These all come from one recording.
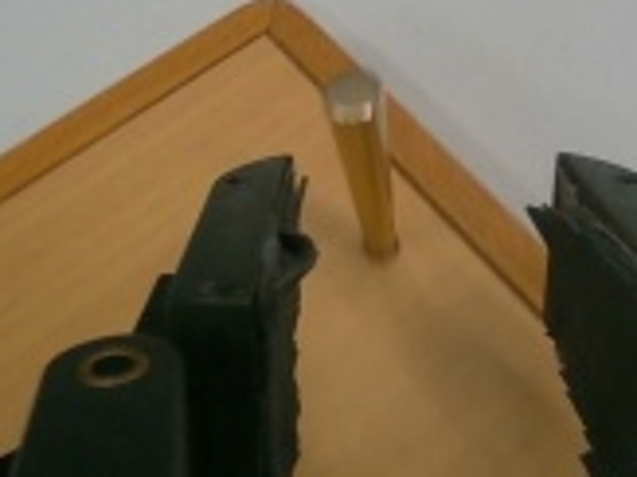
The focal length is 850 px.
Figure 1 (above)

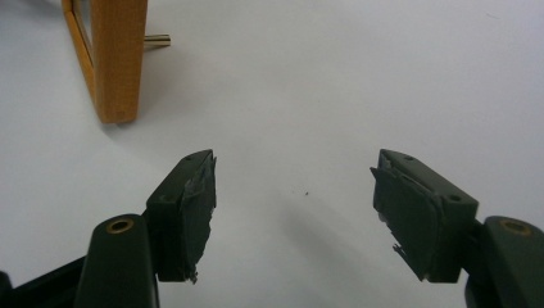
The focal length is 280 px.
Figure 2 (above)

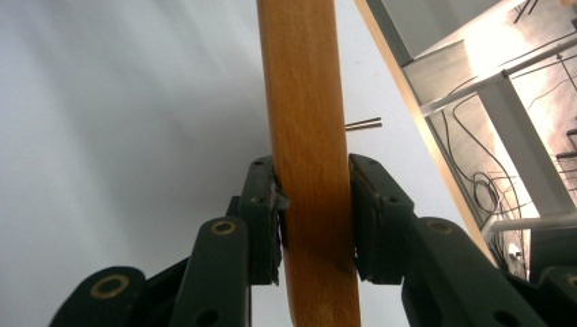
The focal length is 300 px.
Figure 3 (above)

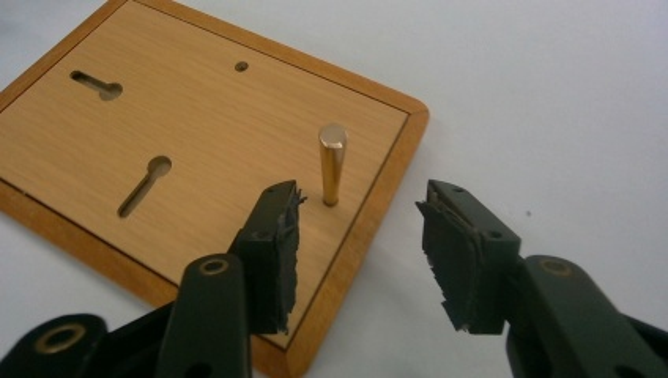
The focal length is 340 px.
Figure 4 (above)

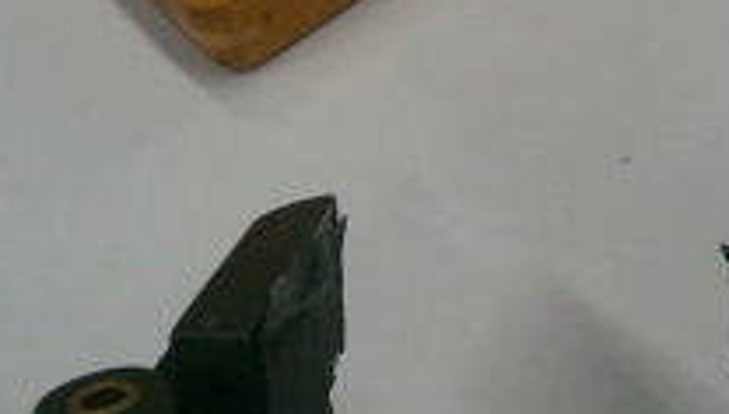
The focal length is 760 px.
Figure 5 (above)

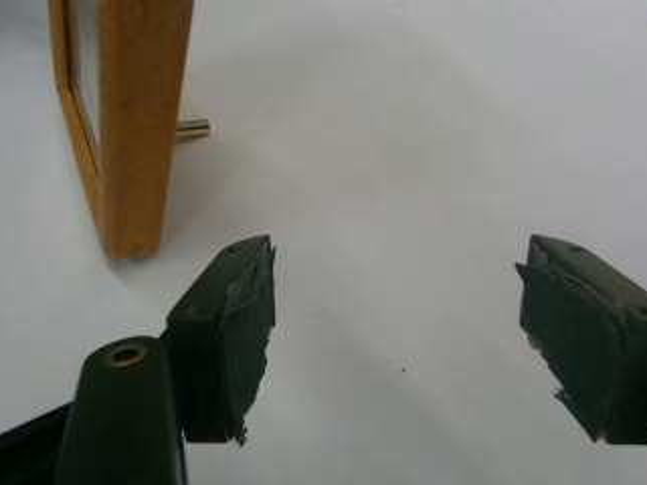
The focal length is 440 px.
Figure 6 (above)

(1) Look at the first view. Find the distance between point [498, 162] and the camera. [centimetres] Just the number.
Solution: 17.1
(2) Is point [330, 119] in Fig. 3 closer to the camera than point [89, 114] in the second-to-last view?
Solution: yes
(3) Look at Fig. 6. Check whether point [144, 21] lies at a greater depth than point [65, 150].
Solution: no
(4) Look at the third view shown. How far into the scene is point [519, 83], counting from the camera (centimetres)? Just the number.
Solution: 142.0
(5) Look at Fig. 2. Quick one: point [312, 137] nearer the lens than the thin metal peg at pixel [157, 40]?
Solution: yes
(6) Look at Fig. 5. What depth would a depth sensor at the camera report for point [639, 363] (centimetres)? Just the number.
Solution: 12.8
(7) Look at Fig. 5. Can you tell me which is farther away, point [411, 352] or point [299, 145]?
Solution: point [299, 145]
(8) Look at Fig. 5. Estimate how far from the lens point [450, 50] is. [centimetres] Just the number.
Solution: 16.9
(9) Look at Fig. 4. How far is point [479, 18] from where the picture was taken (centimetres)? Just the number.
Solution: 20.3
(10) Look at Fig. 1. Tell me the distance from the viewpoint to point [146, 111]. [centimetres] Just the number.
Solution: 18.6
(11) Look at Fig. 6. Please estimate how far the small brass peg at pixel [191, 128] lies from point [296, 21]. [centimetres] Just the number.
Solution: 11.1
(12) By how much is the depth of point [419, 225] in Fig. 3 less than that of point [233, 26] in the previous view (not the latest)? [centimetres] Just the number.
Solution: 9.0
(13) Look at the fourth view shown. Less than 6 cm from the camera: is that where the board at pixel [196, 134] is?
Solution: no
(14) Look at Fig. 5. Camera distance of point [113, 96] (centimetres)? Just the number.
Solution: 17.9
